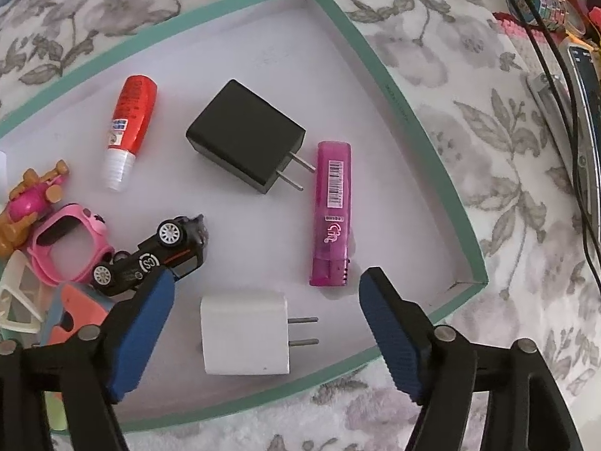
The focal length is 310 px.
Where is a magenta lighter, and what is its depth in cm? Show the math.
Pixel: (331, 212)
Endpoints: (328, 286), (336, 141)
Size in pixels = sqrt((336 - 328)**2 + (286 - 141)**2) = 145 px
Physical size ~ 7.9 cm
Distance from the camera = focal length * physical size / size in pixels = 310 * 7.9 / 145 = 16.9 cm
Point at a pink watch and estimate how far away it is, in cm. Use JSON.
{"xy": [66, 242], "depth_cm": 17.5}
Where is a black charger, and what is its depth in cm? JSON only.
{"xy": [245, 136], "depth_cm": 15.7}
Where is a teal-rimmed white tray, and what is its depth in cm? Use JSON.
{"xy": [409, 124], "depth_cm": 16.2}
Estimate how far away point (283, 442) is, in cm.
14.1
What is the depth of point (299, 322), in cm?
15.8
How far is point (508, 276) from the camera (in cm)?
15.5
